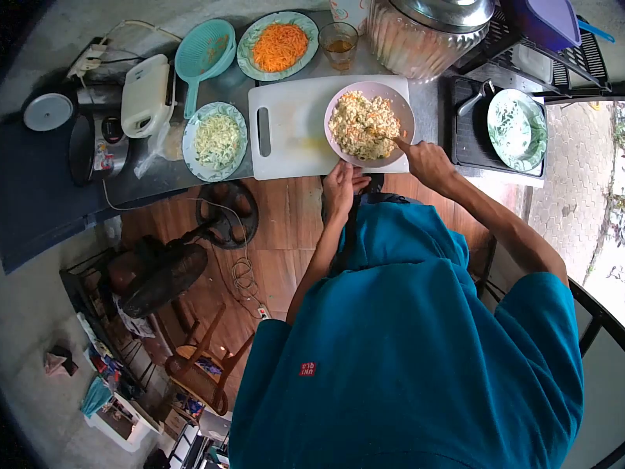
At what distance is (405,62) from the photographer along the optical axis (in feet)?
1.322

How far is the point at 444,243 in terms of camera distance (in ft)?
1.335

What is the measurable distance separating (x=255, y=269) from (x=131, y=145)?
3.868 ft

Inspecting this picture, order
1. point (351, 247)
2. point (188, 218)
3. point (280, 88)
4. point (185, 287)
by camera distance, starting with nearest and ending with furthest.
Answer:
point (351, 247) → point (280, 88) → point (185, 287) → point (188, 218)

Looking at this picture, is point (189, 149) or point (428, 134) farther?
point (189, 149)

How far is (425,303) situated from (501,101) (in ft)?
1.754

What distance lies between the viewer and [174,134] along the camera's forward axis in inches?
22.05

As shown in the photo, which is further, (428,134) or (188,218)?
(188,218)

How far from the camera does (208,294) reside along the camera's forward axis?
1756mm

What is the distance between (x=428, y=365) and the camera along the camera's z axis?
6.97 inches

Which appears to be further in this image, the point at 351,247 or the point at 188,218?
the point at 188,218

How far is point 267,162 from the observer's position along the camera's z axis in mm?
592

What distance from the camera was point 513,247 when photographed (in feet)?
0.895

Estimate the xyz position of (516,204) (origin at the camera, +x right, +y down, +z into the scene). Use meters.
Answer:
(1.387, -0.216, 1.192)

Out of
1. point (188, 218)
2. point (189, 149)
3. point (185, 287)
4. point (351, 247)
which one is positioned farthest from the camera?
point (188, 218)

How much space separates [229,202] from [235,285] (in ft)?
2.088

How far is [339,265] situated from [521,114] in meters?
0.617

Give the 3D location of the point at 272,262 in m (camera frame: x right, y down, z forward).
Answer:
(-0.264, 0.183, 1.572)

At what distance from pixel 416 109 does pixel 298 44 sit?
33.6 cm

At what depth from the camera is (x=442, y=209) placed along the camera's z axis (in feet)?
4.113

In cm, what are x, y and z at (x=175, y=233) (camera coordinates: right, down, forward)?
(-102.1, -0.8, 157.4)

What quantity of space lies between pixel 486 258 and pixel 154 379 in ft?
11.238

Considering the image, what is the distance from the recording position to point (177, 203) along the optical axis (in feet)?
5.022
